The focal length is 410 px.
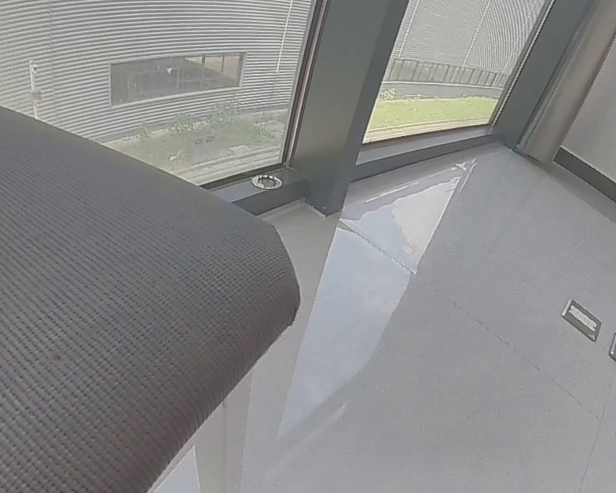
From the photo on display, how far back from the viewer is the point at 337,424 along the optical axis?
0.572m

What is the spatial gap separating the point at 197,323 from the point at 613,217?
2.146 metres

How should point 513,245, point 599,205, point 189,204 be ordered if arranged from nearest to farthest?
point 189,204 → point 513,245 → point 599,205

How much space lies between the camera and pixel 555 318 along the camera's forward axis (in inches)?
35.69

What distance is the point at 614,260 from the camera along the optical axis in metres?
1.290

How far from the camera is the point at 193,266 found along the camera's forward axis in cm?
14.3

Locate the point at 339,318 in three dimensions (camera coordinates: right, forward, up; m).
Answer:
(0.059, 0.755, -0.135)

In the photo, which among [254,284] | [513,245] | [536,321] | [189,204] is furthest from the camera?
[513,245]

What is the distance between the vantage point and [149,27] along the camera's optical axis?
2.089ft

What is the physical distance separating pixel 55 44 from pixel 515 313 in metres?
1.029

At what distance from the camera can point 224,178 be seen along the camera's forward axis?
94.9 centimetres

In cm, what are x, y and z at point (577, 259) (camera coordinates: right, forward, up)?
(90.0, 120.2, -0.5)

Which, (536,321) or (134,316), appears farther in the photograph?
(536,321)

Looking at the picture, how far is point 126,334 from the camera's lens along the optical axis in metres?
0.115

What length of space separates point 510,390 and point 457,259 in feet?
1.318

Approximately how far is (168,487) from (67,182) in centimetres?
44.9

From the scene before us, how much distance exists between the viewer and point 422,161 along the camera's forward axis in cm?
147.2

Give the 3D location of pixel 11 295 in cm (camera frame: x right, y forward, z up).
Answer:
(-9.7, 11.7, -1.1)

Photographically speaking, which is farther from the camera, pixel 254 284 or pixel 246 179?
pixel 246 179

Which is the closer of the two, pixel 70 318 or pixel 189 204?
pixel 70 318

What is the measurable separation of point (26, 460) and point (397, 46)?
4.126 feet

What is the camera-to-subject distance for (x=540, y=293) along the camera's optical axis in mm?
978

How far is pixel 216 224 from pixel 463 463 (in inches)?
22.94
